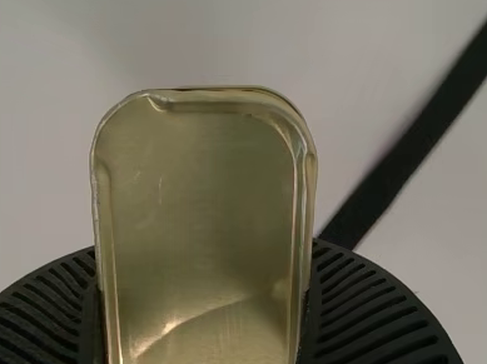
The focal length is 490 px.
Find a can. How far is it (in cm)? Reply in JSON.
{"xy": [203, 179], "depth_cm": 10.0}
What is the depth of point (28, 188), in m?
0.244
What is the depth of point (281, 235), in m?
0.102
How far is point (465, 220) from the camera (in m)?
0.318
